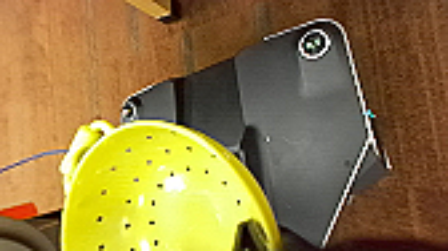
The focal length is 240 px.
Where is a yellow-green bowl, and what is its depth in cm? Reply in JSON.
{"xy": [166, 193], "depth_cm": 15.8}
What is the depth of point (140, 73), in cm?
108.8
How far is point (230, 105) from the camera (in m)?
0.573
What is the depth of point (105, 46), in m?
1.209
